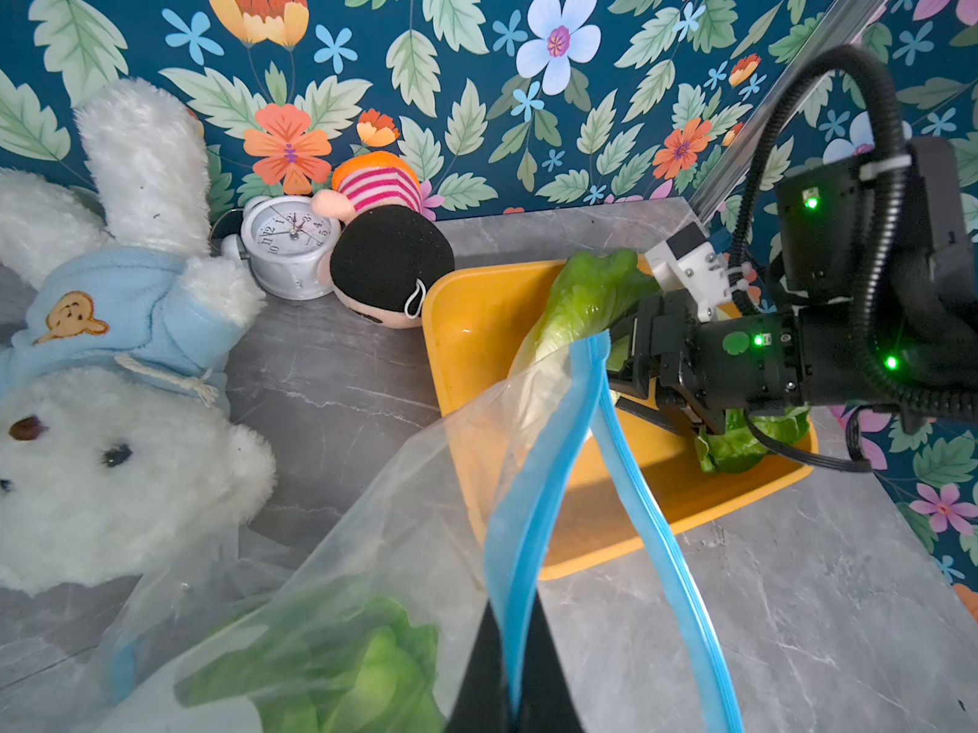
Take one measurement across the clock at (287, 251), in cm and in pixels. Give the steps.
Real size ≈ 9.0 cm
Endpoints: (281, 297), (295, 196)
Size in the image = √((295 − 281)² + (297 − 196)²) = 102 px
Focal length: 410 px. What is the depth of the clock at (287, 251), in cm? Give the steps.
Depth = focal length × real size ÷ size in the image = 410 × 9.0 ÷ 102 = 36.2 cm
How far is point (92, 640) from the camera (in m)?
0.250
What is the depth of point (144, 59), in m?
0.289
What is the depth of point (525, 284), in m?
0.399
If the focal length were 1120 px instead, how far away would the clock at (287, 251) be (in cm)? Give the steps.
Depth = focal length × real size ÷ size in the image = 1120 × 9.0 ÷ 102 = 98.8 cm
